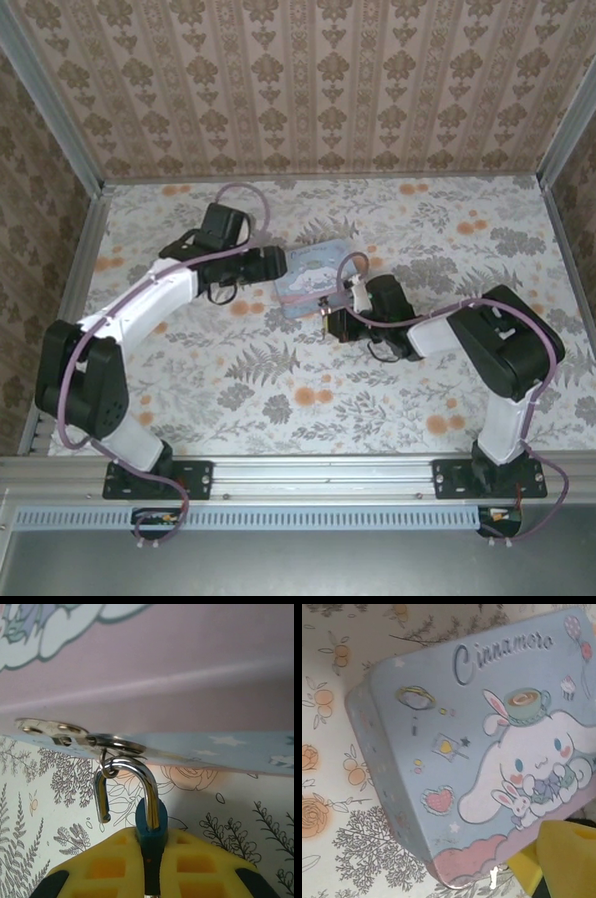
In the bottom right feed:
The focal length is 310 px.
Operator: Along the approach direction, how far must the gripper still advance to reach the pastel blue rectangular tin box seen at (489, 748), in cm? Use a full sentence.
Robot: The remaining forward travel before the fingers are even with the pastel blue rectangular tin box seen at (489, 748) is 8.1 cm.
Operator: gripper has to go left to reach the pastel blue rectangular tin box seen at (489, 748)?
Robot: no
